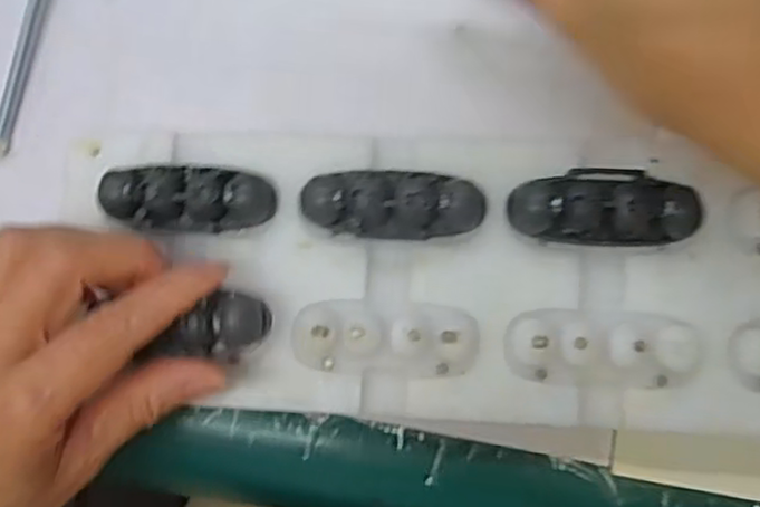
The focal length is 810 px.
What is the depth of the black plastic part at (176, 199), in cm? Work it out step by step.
Endpoints: (97, 196), (277, 201)
Physical size ≈ 6.5 cm
Apparent size = √((277 - 97)² + (201 - 196)²) = 180 px
Depth = focal length × physical size / apparent size = 810 × 6.5 / 180 = 29.2 cm
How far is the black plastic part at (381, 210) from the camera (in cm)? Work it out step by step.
Endpoints: (300, 203), (486, 208)
Physical size ≈ 6.5 cm
Apparent size = √((486 - 300)² + (208 - 203)²) = 186 px
Depth = focal length × physical size / apparent size = 810 × 6.5 / 186 = 28.3 cm
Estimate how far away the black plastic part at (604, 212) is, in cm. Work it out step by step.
Endpoints: (505, 207), (704, 207)
Physical size ≈ 6.8 cm
Apparent size = 704 - 505 = 199 px
Depth = focal length × physical size / apparent size = 810 × 6.8 / 199 = 27.7 cm
